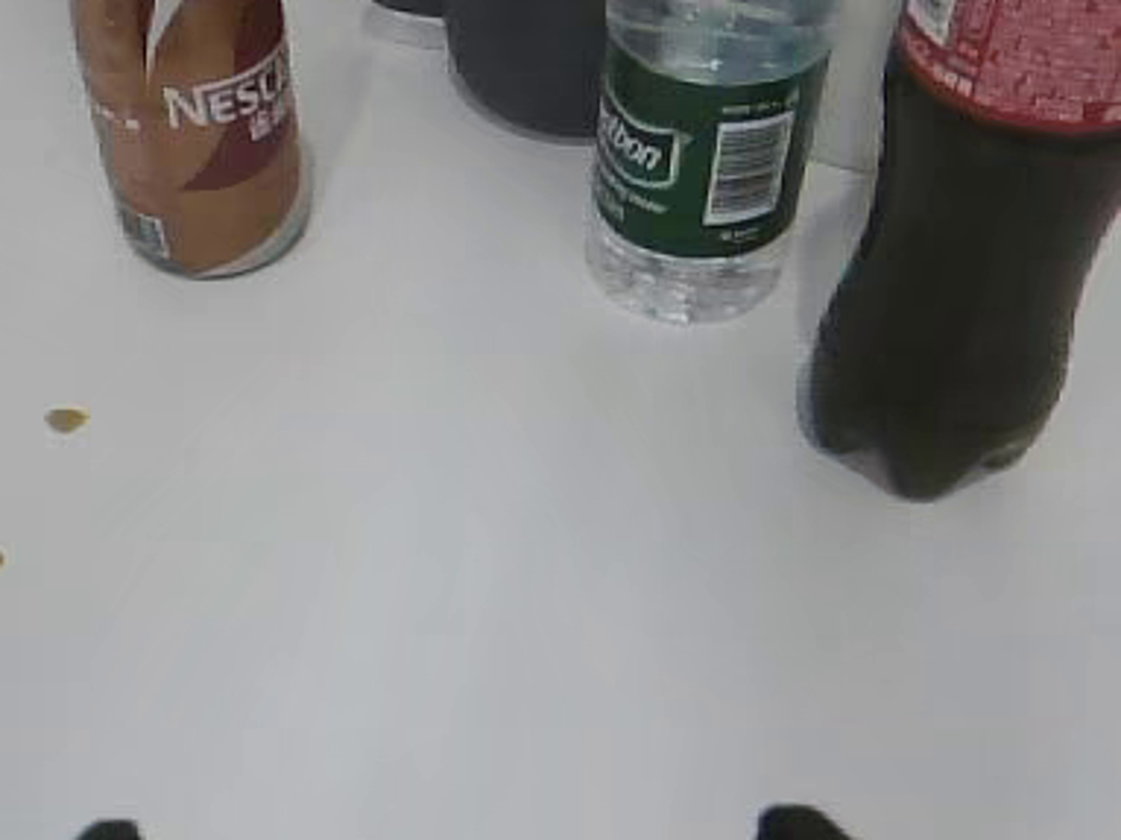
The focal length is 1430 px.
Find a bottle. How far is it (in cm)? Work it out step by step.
Pixel: (715, 65)
Endpoints: (597, 138), (807, 156)
Apparent size = √((807 − 597)² + (156 − 138)²) = 211 px
Actual size ≈ 5.3 cm
Distance = focal length × actual size / apparent size = 1430 × 5.3 / 211 = 35.9 cm
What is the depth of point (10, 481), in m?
0.368
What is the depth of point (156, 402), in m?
0.385
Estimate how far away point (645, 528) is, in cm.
35.5
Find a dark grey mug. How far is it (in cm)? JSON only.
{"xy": [528, 39], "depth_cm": 42.4}
